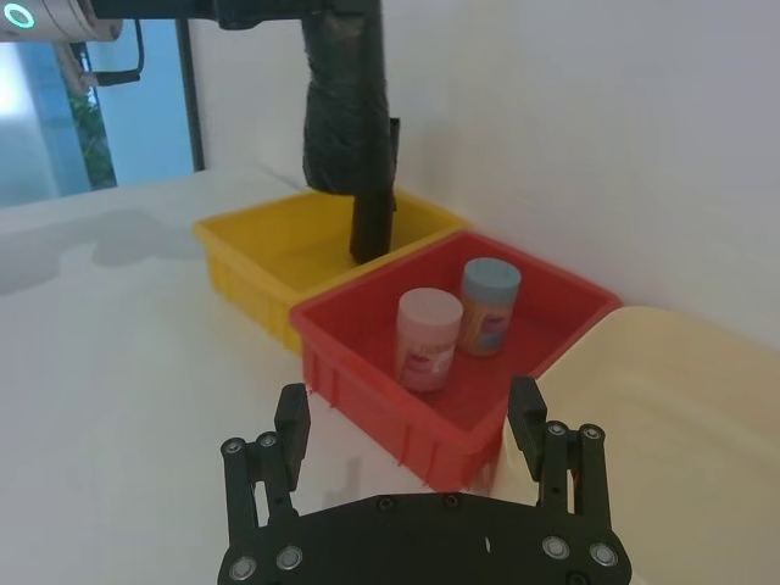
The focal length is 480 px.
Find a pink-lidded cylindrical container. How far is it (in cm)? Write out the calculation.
Location: (429, 311)
Opposite edges: (398, 334), (455, 345)
Size in the image = √((455 − 398)² + (345 − 334)²) = 58 px
True size ≈ 4.4 cm
Depth = focal length × true size / size in the image = 480 × 4.4 / 58 = 36.4 cm
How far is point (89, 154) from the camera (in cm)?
185.7
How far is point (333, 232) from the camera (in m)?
0.59
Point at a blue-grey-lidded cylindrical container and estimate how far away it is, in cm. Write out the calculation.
Location: (491, 279)
Opposite edges: (476, 355), (496, 258)
Size in the image = √((496 − 476)² + (355 − 258)²) = 99 px
True size ≈ 8.9 cm
Depth = focal length × true size / size in the image = 480 × 8.9 / 99 = 43.2 cm
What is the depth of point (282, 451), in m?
0.14
